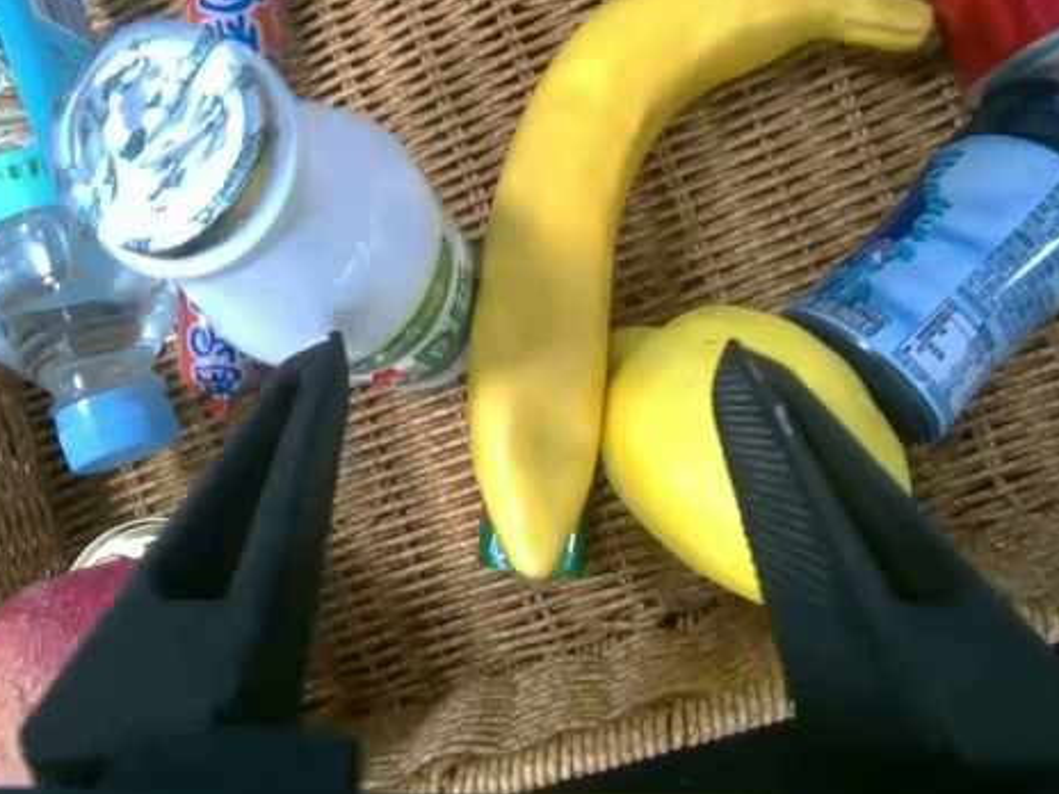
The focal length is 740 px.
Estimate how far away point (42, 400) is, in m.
0.261
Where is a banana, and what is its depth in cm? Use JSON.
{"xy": [674, 39], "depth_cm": 19.2}
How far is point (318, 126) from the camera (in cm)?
12.2
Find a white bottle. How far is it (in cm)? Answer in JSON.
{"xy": [243, 190], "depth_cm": 10.6}
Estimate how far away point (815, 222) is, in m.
0.222
